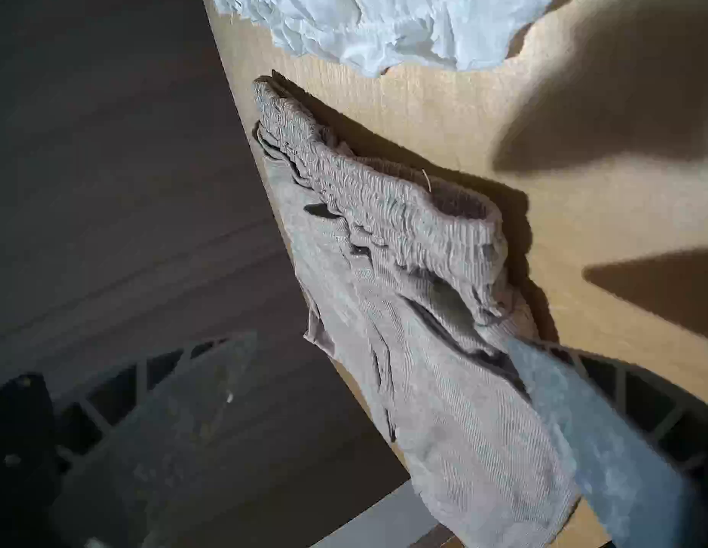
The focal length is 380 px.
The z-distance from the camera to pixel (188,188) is 1.07 meters.
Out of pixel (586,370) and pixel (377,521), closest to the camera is pixel (586,370).
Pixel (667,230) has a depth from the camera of 0.09 meters.
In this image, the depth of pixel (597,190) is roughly 0.10 meters.
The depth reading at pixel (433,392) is 0.26 meters.
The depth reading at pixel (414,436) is 0.35 meters.
